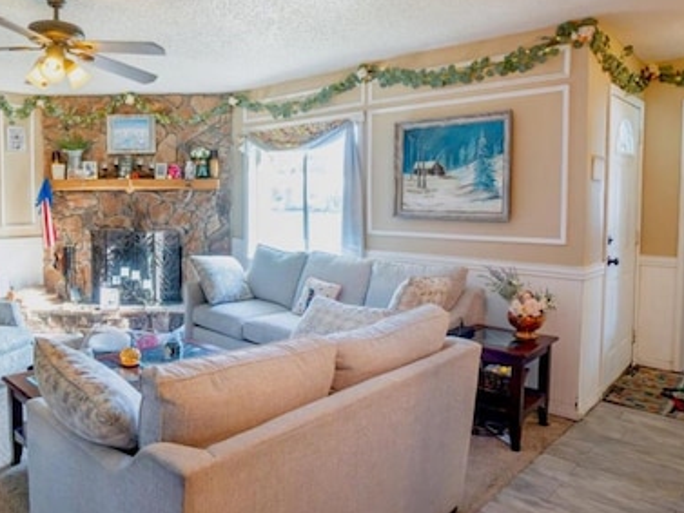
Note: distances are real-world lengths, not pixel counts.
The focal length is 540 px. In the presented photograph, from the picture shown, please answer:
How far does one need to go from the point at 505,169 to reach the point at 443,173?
45 cm

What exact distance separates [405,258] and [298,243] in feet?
4.13

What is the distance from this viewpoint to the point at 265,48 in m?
3.88

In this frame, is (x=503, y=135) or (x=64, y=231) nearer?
(x=503, y=135)

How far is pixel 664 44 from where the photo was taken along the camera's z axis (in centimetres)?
416

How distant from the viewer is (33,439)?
5.85 ft

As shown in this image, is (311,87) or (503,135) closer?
(503,135)

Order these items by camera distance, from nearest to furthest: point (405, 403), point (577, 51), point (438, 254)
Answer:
point (405, 403)
point (577, 51)
point (438, 254)

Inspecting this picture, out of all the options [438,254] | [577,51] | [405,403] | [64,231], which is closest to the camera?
[405,403]

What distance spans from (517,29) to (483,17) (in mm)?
400

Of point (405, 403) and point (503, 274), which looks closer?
point (405, 403)

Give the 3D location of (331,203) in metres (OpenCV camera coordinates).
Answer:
(-0.13, -0.49, 5.04)

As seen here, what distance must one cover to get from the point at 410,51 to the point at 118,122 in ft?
10.2

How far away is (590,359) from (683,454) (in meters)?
0.73

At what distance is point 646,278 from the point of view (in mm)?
4909

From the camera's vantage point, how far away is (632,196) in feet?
15.3

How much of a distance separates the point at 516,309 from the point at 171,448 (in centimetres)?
259

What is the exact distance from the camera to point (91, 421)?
1500 mm

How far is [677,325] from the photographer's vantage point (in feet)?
15.8

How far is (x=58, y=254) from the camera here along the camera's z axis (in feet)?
17.8

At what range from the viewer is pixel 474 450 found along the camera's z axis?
3.23 metres

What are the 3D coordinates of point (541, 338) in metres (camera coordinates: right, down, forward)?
(1.18, 0.49, 3.57)

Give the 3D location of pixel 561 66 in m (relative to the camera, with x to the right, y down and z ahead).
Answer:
(1.35, -1.21, 3.62)
